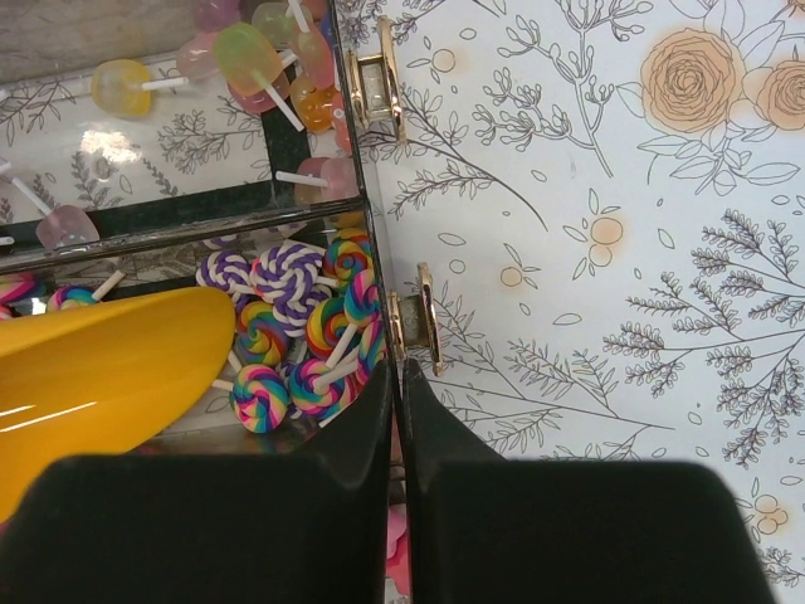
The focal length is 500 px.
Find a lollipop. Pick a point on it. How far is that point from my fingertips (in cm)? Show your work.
Where the fingertips would meet: at (398, 371), depth ≈ 14.9 cm
Lollipop: at (260, 342), depth ≈ 18.9 cm
Ahead = object depth - fingertip depth = 18.9 - 14.9 = 4.0 cm
Right of the fingertips ≈ -5.3 cm
Down from the fingertips ≈ -0.6 cm
Total distance = √(ahead² + right² + down²) = √(4.0² + (-5.3)² + (-0.6)²) = 6.7 cm
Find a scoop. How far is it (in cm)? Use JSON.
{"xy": [98, 376], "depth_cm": 17.2}
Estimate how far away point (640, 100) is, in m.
0.193
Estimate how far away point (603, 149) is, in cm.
19.6
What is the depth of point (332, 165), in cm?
19.8
